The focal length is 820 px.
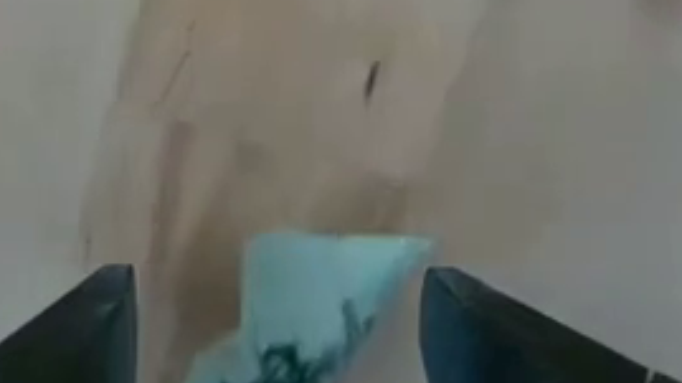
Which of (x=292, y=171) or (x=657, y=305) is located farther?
(x=657, y=305)

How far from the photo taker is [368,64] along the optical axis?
11.0cm

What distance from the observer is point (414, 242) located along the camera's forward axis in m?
0.12

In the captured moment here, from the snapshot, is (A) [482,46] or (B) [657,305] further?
(B) [657,305]

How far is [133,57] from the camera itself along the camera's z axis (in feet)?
0.34

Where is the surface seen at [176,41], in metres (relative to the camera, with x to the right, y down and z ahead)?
(-0.021, -0.019, 0.103)

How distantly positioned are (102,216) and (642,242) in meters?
0.08

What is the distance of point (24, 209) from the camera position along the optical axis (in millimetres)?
105

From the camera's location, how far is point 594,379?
0.08m

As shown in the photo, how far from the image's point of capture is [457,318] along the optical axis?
0.317 feet

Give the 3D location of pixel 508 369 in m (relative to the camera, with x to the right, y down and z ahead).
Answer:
(0.016, 0.018, 0.086)

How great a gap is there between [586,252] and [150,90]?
0.223 ft

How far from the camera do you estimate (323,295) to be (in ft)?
0.37

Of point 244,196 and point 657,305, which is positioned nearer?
point 244,196

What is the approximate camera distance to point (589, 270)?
0.13 meters

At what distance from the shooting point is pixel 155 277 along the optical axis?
0.11m

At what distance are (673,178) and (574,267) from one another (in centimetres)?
1.9

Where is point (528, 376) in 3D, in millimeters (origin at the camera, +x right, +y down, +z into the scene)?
(17, 17, 82)
